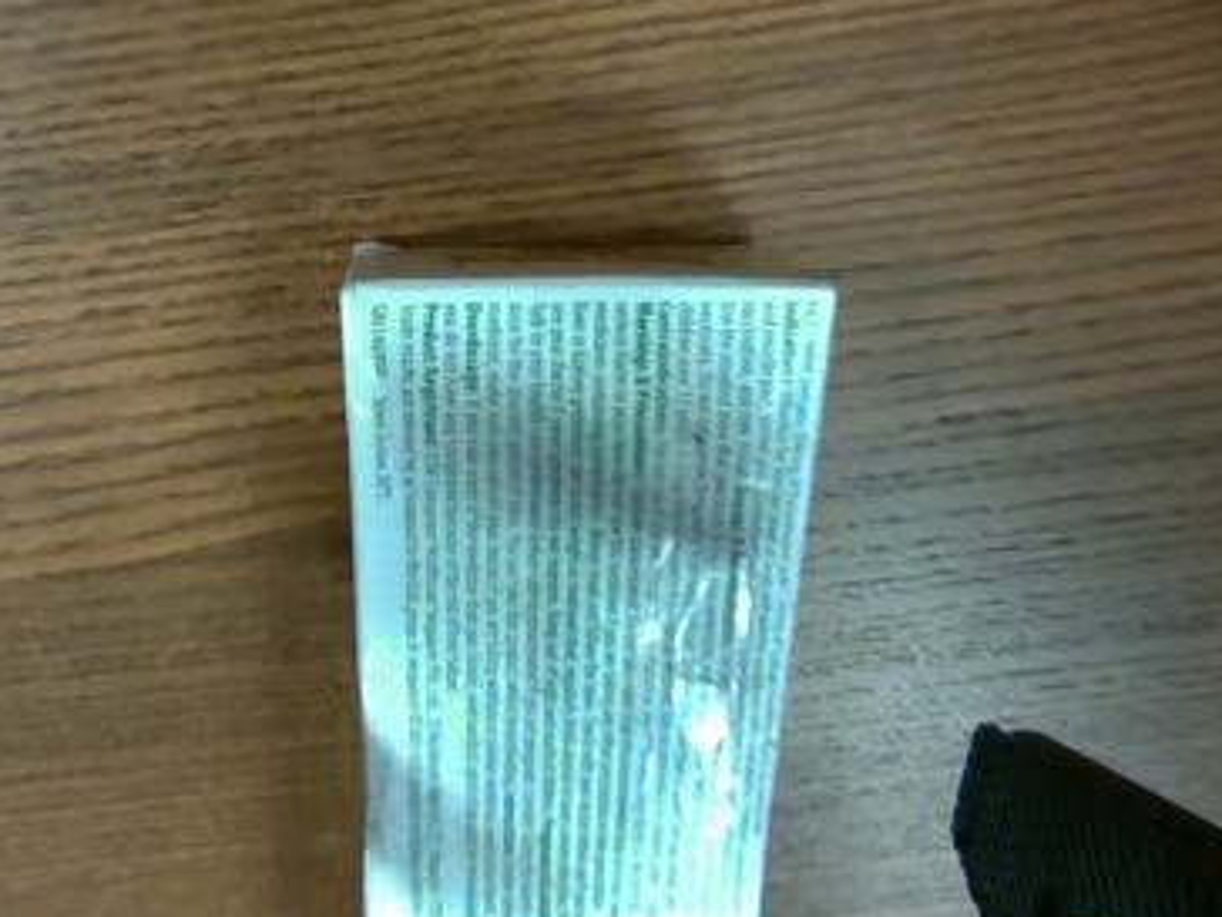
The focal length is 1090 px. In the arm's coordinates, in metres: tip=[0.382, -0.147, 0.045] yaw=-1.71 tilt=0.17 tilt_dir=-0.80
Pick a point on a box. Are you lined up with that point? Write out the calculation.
Box: pixel (575, 613)
Where the gripper would land: (442, 629)
Offset right in the picture ≈ 0.015 m
Offset up in the picture ≈ 0.001 m
Picture right, in the arm's axes = (cos(yaw), sin(yaw)) = (cos(-1.71), sin(-1.71)) = (-0.139, -0.990)
Picture up, in the arm's axes = (-sin(yaw), cos(yaw)) = (0.990, -0.139)
Move = offset right × picture right + offset up × picture up = 0.015 × (-0.139, -0.990) + 0.001 × (0.990, -0.139) = (-0.001, -0.015) m
Goal = tip + move = (0.382, -0.147) + (-0.001, -0.015) = (0.381, -0.162) m
Distance to move = √((-0.001)² + (-0.015)²) = 0.015 m
Lined up (within 0.02 m)? 0.015 < 0.02, so yes
